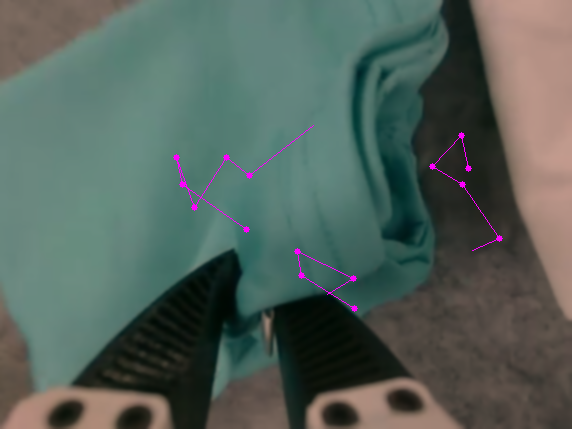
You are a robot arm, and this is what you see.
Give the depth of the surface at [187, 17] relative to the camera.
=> The camera is 14 cm from the surface at [187, 17].
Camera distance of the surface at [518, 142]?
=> The surface at [518, 142] sits about 12 cm away.
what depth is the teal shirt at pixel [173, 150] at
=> Roughly 15 cm from the viewpoint.
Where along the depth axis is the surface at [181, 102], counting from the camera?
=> I'd estimate 14 cm.
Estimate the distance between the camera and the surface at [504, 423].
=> Depth: 14 cm.
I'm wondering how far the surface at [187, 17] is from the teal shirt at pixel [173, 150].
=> 4 cm
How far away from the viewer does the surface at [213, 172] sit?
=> Depth: 14 cm.
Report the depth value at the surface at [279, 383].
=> The camera is 16 cm from the surface at [279, 383].
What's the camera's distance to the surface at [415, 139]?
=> Somewhere near 14 cm.
